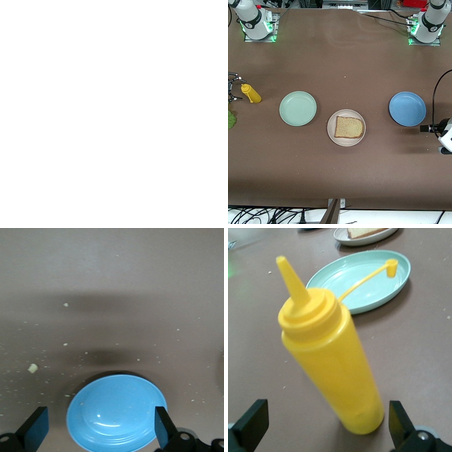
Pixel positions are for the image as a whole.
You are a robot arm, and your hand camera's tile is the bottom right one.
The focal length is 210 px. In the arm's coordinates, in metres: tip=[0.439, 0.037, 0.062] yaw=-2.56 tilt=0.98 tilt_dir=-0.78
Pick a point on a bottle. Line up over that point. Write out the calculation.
Bottle: at (327, 360)
Going straight down, the gripper lands at: (330, 405)
Offset right in the image ≈ 0.017 m
Offset up in the image ≈ 0.000 m
Image right, in the arm's axes = (cos(yaw), sin(yaw)) = (cos(-2.56), sin(-2.56)) = (-0.836, -0.549)
Image up, in the arm's axes = (-sin(yaw), cos(yaw)) = (0.549, -0.836)
Move = offset right × image right + offset up × image up = 0.017 × (-0.836, -0.549) + 0.000 × (0.549, -0.836) = (-0.014, -0.009) m
Goal = tip + move = (0.439, 0.037) + (-0.014, -0.009) = (0.425, 0.028) m
Distance to move = √((-0.014)² + (-0.009)²) = 0.017 m
Lined up before moving (within 0.02 m)? 0.017 < 0.02, so yes
